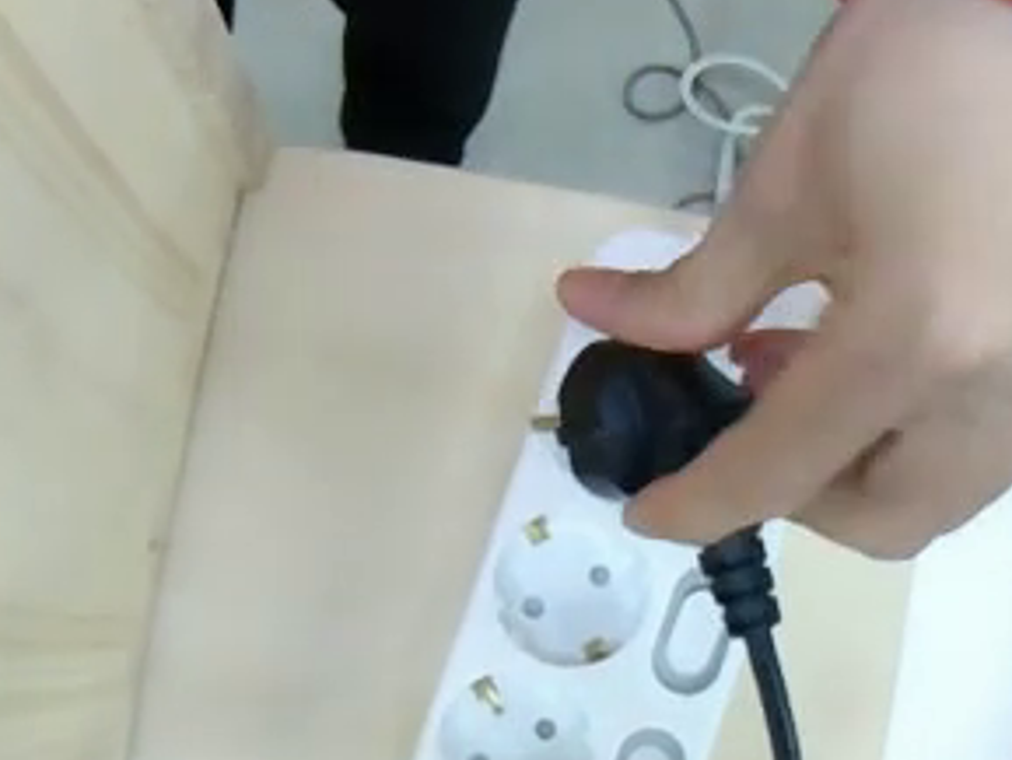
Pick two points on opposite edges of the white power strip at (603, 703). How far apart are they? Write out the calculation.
Actual span: about 6.7 cm
Endpoints: (452, 652), (714, 741)
Apparent span = sqrt((714 - 452)^2 + (741 - 652)^2) = 277 px
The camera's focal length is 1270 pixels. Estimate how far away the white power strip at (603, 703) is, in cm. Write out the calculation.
Distance from the camera = focal length * actual span / apparent span = 1270 * 6.7 / 277 = 30.7 cm
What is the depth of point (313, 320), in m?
0.348
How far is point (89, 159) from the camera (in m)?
0.226
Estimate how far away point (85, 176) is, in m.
0.225
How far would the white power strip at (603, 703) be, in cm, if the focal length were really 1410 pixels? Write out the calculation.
Distance from the camera = focal length * actual span / apparent span = 1410 * 6.7 / 277 = 34.1 cm
